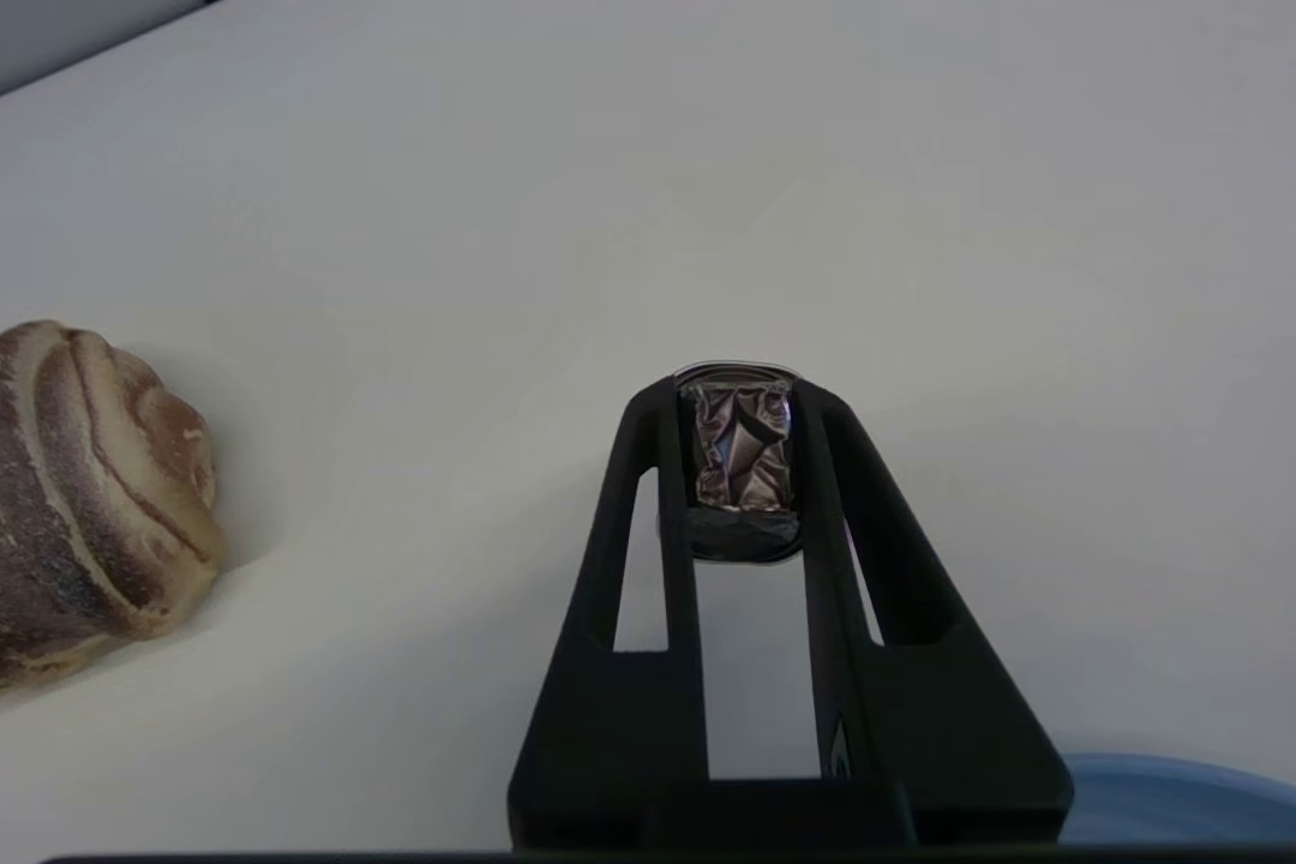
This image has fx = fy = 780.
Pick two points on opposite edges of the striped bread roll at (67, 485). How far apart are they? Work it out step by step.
Actual span ≈ 7.3 cm
Endpoints: (67, 328), (67, 676)
Span in pixels = 676 − 328 = 348 px
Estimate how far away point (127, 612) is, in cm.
15.2
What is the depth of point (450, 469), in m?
0.177
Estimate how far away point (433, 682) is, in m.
0.171
